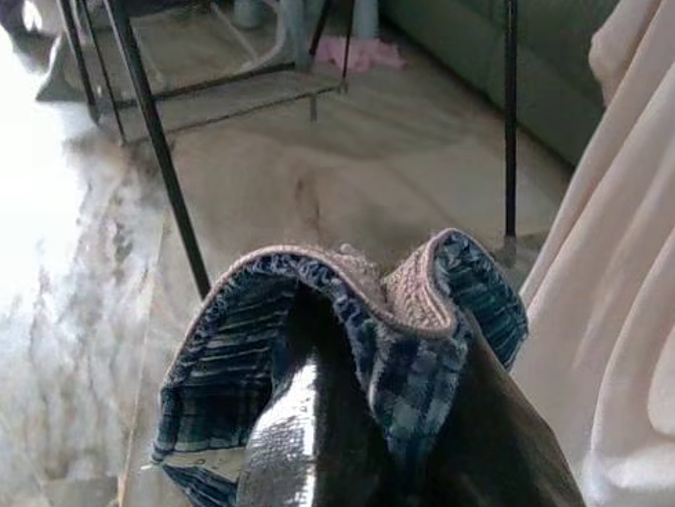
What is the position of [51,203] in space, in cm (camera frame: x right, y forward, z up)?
(-54.3, 107.0, 9.4)

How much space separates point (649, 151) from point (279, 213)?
0.760 meters

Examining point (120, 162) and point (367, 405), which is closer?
point (367, 405)

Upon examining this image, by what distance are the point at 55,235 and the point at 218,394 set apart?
1.039m

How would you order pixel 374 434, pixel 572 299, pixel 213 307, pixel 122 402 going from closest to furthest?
pixel 374 434, pixel 213 307, pixel 572 299, pixel 122 402

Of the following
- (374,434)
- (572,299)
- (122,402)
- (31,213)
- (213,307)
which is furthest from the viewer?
(31,213)

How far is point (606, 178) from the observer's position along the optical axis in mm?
447

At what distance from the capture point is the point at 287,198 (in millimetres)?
1117

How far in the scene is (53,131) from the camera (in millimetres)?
1217

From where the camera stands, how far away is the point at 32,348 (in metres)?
0.857

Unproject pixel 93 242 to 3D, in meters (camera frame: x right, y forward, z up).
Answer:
(-0.438, 1.009, 0.019)

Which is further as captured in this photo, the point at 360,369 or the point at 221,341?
the point at 221,341

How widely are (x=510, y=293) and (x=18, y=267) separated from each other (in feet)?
3.420

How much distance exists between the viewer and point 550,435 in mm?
62

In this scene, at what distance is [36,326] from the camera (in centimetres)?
88.4

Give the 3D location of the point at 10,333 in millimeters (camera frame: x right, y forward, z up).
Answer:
(-511, 873, -125)

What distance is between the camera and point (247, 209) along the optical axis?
1.087m

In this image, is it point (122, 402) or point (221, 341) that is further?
point (122, 402)

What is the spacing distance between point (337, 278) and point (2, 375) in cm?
92.2

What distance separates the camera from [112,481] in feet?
2.395

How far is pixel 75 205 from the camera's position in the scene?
3.515 feet

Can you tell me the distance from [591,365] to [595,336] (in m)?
0.042

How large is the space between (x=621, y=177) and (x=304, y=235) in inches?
26.85
